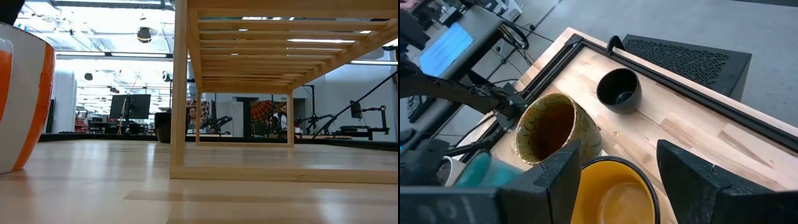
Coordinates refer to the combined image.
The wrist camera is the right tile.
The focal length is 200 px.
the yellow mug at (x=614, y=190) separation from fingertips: 18.3 cm
